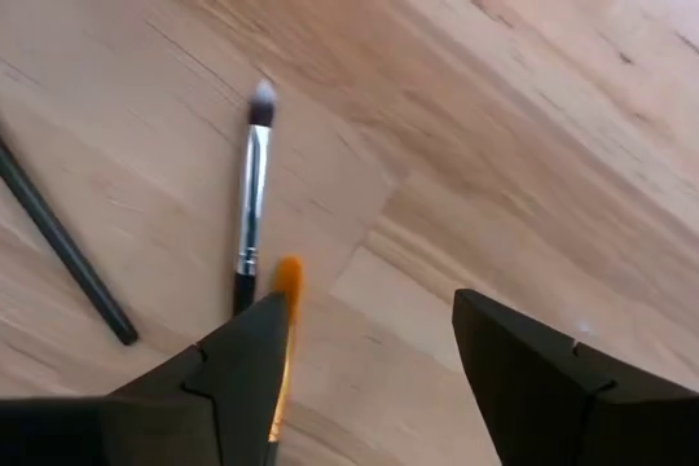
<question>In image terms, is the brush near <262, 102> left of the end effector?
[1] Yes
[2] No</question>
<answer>1</answer>
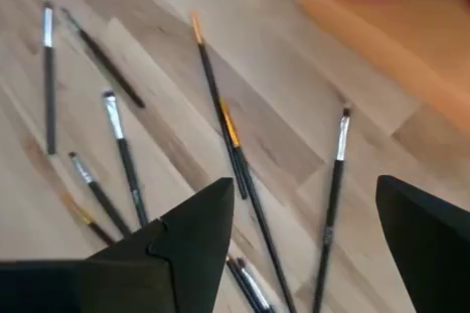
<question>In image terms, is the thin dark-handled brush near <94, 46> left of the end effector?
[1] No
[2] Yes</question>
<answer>2</answer>
